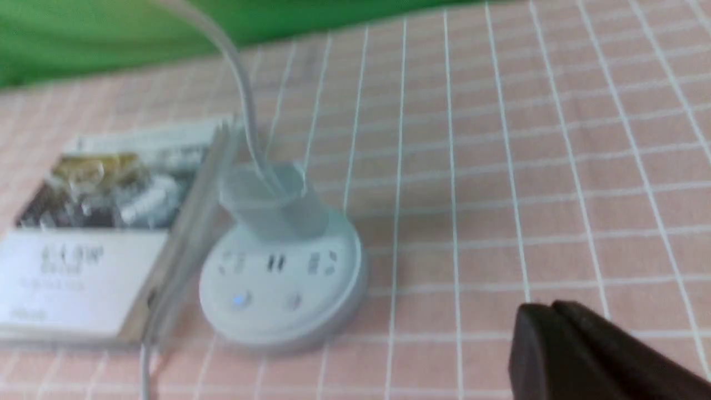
Prompt: I need to know: is the spot at x=48, y=115 nearer the camera than the spot at x=209, y=168 is?
Response: no

Prompt: Which lies at the greater depth: the spot at x=336, y=141 or the spot at x=600, y=305?
Response: spot at x=336, y=141

Prompt: For this image, determine the depth of the spot at x=655, y=239. [millimetres]
Response: 358

Prompt: Can you tell how far the spot at x=253, y=279 is from the camera? [millimetres]
Response: 386

Prompt: Camera-to-spot at x=203, y=211 range? [millimetres]
Response: 477

